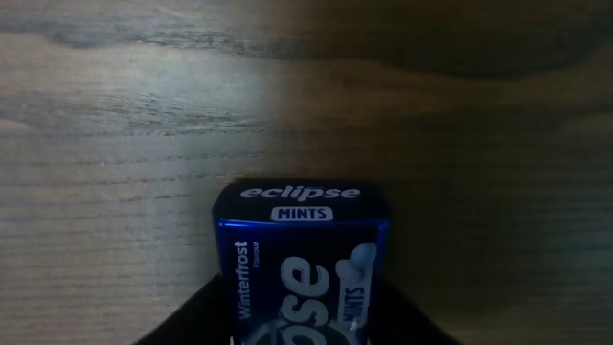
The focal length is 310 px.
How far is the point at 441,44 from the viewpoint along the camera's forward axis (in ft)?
0.24

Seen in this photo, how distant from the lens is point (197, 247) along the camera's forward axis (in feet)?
0.30

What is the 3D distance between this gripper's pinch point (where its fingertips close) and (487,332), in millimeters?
65

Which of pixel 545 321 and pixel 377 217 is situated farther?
pixel 545 321

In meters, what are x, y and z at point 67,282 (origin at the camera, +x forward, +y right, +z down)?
(0.094, -0.072, 0.032)

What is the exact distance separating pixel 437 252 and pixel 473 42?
0.06 metres

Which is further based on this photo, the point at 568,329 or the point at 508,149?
the point at 568,329

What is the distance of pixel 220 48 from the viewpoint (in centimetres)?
7.3

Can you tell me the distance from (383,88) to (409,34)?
1.3 cm

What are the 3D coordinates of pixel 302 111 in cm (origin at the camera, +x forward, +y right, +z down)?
(7.9, -0.1, -1.6)

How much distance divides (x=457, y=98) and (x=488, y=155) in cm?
1.9

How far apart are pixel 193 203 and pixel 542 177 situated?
9.7 centimetres

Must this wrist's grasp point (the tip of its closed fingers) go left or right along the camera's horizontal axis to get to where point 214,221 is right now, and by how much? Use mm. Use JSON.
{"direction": "left", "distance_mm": 19}

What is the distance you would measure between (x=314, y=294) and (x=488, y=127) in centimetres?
6.1

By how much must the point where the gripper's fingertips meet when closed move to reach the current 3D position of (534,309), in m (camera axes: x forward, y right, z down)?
(0.003, 0.075, 0.013)

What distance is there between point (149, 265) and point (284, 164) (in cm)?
5.1

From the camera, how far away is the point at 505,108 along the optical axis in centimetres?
8.0

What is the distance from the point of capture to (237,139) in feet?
0.26

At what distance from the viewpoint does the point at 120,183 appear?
0.08 meters

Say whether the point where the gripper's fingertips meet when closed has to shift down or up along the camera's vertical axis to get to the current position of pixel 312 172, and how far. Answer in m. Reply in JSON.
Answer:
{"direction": "up", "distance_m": 0.031}

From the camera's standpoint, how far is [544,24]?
0.241ft

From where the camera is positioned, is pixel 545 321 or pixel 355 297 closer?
pixel 355 297

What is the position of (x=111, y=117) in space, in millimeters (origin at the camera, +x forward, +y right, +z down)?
(78, -48, -14)

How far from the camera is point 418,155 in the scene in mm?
83

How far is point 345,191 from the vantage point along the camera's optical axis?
2.93 inches
